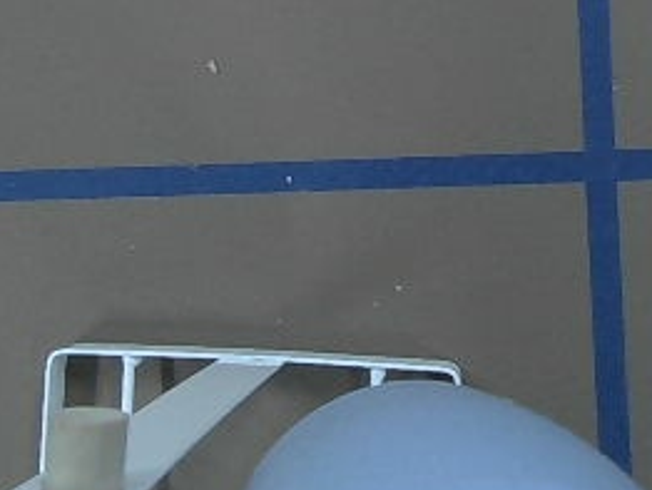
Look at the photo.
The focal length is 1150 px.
The point at <491, 322> appears at a camera distance of 37 centimetres.
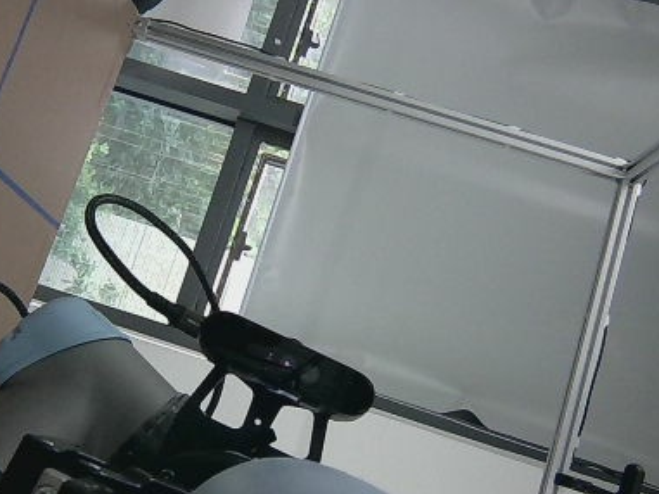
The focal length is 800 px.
The point at <180, 161> appears at a camera distance of 301 centimetres.
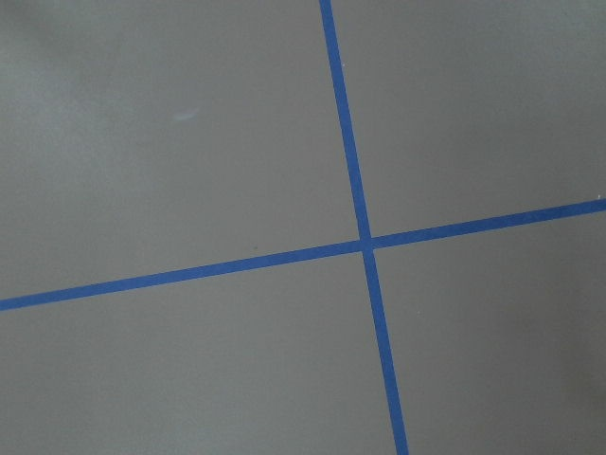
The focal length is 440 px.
The point at <404, 111> appears at a camera distance of 39 centimetres.
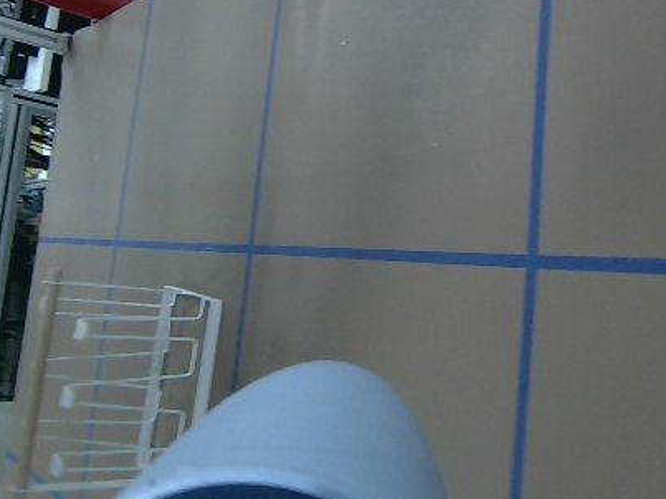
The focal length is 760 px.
The point at <159, 289> appears at a camera distance of 103 centimetres.
